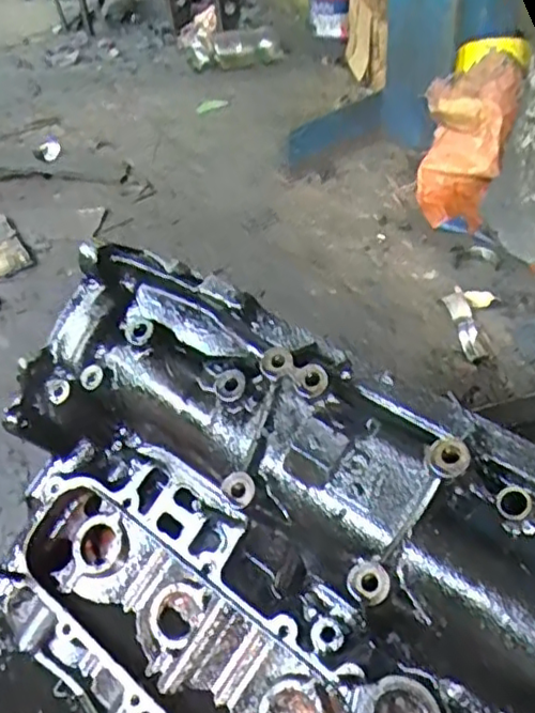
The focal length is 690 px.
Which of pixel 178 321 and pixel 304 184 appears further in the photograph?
pixel 304 184

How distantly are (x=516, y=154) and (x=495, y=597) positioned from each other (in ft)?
3.31

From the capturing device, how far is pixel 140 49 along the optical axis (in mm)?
1877

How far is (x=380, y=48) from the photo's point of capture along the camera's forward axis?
1.60 m

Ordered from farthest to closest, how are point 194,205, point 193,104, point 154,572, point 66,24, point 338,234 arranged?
point 66,24
point 193,104
point 194,205
point 338,234
point 154,572

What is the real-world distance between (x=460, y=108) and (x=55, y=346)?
1.00 meters

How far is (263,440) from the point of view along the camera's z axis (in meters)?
0.45

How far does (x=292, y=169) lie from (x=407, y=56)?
1.022ft

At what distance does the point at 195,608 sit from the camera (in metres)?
0.51

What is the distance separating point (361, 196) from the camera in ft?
4.43

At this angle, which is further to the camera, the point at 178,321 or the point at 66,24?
the point at 66,24

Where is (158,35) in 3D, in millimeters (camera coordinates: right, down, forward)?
(-294, -866, 1889)

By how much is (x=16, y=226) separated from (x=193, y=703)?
1117 millimetres

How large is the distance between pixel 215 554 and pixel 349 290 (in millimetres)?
739

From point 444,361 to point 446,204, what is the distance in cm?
39.7

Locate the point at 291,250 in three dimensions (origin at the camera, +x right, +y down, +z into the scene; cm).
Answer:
(4.2, -18.7, 122.2)

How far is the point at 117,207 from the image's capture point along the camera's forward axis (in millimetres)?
1402

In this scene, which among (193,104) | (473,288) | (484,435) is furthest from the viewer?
(193,104)

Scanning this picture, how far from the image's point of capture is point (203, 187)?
4.662ft

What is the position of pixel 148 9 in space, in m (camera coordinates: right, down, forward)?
(-0.321, -0.934, 1.882)

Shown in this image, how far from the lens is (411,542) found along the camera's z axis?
1.266 ft

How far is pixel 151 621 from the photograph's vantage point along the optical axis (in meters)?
0.51
